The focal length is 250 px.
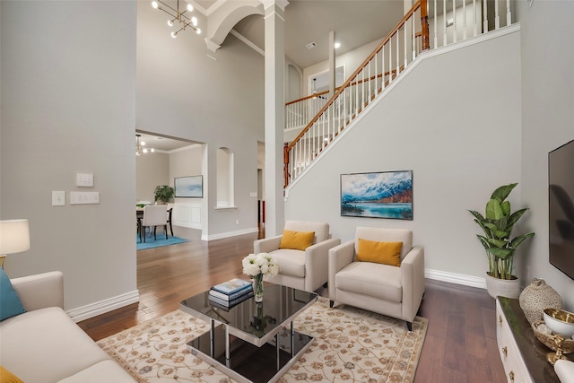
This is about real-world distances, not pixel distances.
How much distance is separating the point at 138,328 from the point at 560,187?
11.4 feet

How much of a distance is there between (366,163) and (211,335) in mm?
3207

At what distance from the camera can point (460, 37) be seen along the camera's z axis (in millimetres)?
5691

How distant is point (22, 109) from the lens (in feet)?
7.16

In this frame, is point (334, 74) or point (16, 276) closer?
point (16, 276)

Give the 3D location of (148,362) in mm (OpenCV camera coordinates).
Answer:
(-1015, 1255, 1853)

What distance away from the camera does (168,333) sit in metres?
2.24

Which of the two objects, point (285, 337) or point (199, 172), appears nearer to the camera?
point (285, 337)

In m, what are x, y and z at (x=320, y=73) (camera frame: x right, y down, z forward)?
(1.12, -3.94, 8.41)

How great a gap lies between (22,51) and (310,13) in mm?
5612

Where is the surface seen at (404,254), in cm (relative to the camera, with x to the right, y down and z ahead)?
(128, 69, 277)

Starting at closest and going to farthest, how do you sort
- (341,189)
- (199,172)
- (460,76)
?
1. (460,76)
2. (341,189)
3. (199,172)

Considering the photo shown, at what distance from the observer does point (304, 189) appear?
477 cm

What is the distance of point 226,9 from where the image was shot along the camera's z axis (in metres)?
5.61

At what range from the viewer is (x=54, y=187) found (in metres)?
2.35

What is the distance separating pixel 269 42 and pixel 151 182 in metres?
7.40

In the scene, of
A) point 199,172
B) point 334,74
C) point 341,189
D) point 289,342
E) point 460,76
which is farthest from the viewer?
point 199,172

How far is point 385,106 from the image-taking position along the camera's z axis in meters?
3.88

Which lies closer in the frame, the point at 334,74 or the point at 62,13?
the point at 62,13

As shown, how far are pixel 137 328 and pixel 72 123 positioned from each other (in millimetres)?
2044

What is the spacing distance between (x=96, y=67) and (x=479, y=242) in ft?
15.8

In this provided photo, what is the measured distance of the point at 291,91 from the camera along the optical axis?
853 centimetres

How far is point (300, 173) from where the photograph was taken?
4.81 meters
